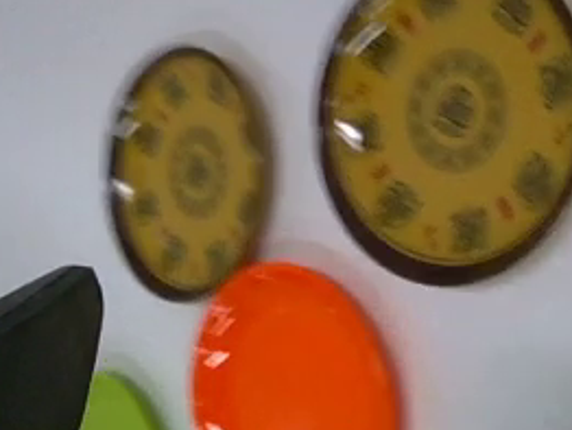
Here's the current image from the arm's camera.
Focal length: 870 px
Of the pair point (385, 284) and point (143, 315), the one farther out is point (143, 315).
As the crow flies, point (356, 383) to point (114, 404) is 21.1 cm.
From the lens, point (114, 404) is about 57.1 cm away.
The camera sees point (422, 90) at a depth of 39.0 cm.
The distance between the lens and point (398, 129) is 40.2 cm.
